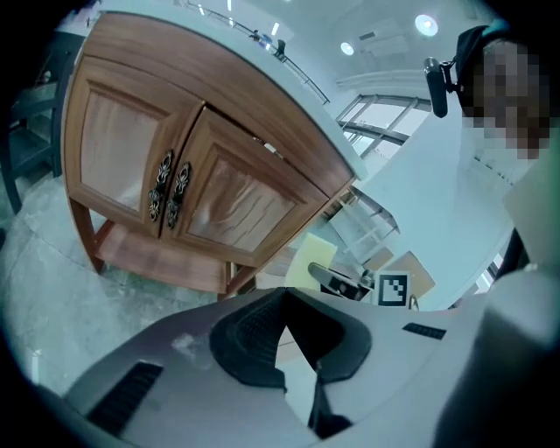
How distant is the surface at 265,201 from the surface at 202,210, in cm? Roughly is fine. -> 12 cm.
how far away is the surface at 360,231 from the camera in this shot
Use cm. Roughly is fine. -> 187 cm.
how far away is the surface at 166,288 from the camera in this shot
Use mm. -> 438 mm.
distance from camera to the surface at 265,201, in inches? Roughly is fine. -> 10 in.
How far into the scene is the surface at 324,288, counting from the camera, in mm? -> 243 mm.
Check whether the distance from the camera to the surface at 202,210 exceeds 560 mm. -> No.
